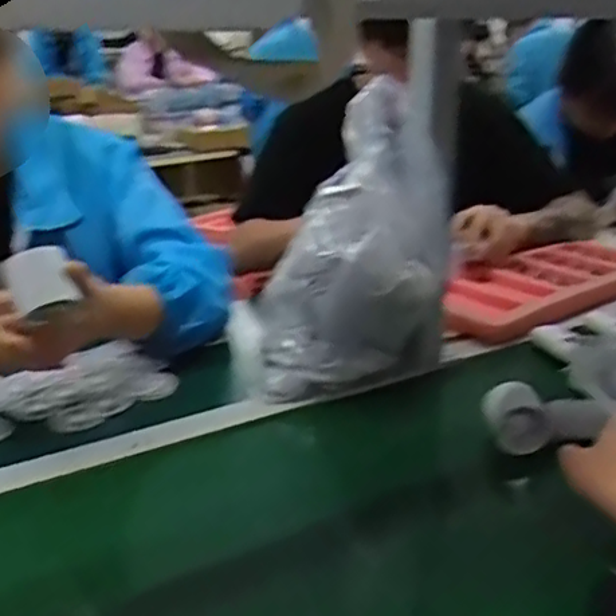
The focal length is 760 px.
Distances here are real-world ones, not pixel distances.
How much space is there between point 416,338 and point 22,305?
1.323 ft

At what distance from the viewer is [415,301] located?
0.795 m

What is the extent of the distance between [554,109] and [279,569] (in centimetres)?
111.5

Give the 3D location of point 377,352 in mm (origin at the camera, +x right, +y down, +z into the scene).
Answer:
(76, 48, 826)

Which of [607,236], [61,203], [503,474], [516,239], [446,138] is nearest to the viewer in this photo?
[503,474]

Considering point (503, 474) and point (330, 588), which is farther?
point (330, 588)

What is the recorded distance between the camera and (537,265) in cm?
116.7

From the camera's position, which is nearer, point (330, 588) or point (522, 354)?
point (330, 588)

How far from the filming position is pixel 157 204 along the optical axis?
101.9 centimetres

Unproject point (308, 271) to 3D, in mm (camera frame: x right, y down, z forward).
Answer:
(0, -40, 834)

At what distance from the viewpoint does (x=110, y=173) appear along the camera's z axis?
3.197ft

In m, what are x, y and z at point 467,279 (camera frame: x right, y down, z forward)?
(0.240, -0.042, 1.137)

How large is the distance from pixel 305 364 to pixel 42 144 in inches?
16.99

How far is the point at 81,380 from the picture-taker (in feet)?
2.823

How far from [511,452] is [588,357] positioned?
0.629 feet

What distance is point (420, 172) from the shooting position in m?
0.822

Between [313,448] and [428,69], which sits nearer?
[428,69]

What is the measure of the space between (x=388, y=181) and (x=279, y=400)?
0.261 meters

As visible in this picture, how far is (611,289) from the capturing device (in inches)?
45.94

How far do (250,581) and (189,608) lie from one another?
0.071 m

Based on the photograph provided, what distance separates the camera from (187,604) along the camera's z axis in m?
0.815

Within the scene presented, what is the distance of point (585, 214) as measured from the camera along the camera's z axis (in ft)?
4.388

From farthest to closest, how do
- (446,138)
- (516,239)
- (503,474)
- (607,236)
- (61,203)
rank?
(607,236)
(516,239)
(61,203)
(446,138)
(503,474)
